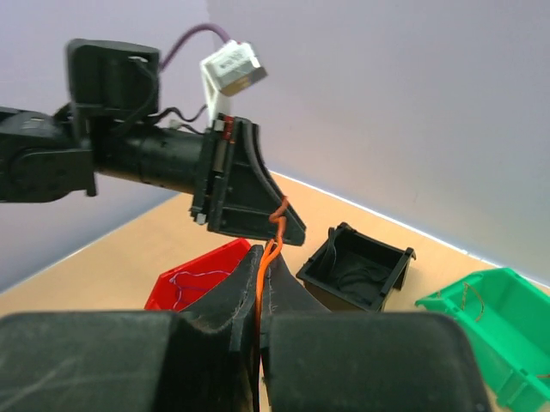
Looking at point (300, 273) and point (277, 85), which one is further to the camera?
point (277, 85)

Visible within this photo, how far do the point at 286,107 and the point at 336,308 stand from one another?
438 mm

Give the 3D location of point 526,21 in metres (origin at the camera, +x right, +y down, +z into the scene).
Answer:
(0.293, -0.221, 0.395)

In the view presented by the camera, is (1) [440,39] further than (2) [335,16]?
No

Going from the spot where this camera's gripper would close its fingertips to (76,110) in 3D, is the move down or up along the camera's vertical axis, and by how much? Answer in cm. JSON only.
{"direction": "up", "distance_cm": 8.5}

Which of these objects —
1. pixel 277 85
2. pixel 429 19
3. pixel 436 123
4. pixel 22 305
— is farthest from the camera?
pixel 277 85

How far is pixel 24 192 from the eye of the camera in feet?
0.837

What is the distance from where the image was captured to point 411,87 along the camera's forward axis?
0.524 meters

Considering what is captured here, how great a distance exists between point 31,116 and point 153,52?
0.121 metres

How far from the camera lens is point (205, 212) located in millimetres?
287

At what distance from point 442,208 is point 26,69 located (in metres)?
0.727

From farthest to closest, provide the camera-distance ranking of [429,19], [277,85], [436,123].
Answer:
[277,85], [436,123], [429,19]

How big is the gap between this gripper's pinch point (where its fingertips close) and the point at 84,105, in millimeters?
170

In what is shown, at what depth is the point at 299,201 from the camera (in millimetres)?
749

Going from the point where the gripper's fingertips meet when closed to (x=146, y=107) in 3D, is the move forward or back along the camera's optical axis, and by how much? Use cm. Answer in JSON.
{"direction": "forward", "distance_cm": 9.2}

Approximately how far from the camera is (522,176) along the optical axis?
18.95 inches

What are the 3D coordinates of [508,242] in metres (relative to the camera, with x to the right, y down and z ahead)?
(0.375, 0.055, 0.543)

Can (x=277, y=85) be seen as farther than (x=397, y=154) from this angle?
Yes

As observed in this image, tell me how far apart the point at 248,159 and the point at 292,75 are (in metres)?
0.449

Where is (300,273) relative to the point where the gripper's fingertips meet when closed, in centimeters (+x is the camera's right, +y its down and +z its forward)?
(3.8, 7.3, 33.2)

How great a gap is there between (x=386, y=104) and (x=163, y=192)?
1.767ft

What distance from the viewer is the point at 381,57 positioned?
1.743ft

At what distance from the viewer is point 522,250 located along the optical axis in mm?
535

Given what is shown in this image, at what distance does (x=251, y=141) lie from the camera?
28.5 cm

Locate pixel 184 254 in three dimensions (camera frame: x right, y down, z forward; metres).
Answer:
(-0.173, 0.086, 0.636)

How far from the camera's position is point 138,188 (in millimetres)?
766

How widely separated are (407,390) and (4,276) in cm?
79.7
